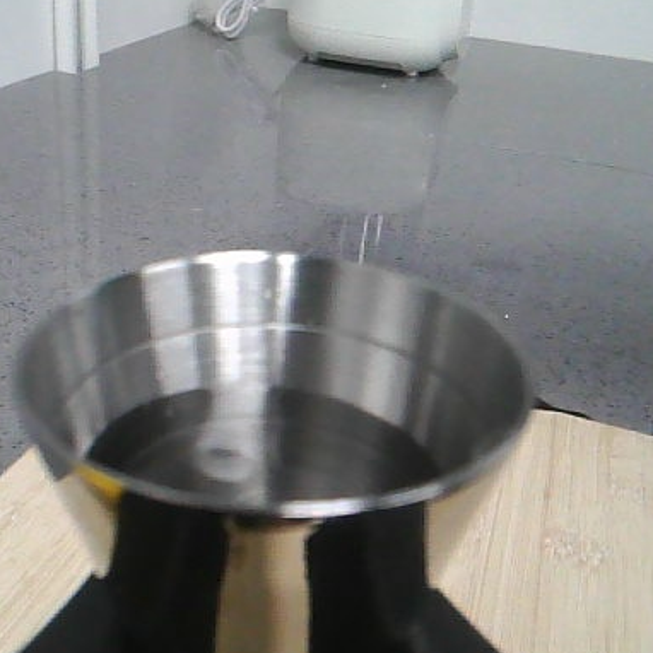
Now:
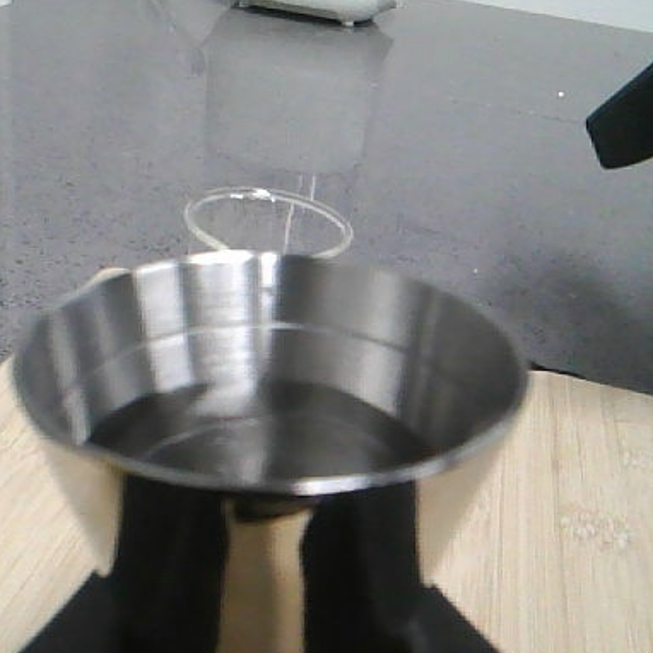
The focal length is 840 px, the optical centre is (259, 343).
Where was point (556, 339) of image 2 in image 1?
[573, 381]
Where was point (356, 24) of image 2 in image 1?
[420, 74]
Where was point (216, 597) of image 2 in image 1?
on the gripper
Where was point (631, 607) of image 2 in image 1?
[594, 615]
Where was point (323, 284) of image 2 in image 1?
moved
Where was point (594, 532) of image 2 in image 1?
[572, 552]
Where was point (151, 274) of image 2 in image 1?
moved
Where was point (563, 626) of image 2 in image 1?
[531, 627]
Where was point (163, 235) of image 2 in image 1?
hidden
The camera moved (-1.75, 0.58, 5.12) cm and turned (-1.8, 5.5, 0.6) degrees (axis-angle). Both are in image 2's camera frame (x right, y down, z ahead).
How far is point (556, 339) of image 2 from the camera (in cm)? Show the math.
In image 1: (573, 381)
Lens distortion: small
With the camera's turn undone = (573, 381) rotated by (1.8, -5.5, -0.6) degrees = (484, 351)
Disparity in x = 484 - 556 = -72 px
Pixels from centre = 484 - 259 = 225 px
Depth = (focal length × move right - pixels from centre × move ahead) / disparity = (840 × (-1.75) - 225 × 5.12) / (-72) = (-1470 - 1152) / (-72) = -2622 / (-72) = 36.4 cm
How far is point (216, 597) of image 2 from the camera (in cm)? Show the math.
In image 1: it moves with the camera, so can't triangulate
Depth by eye ≈ 6.7 cm
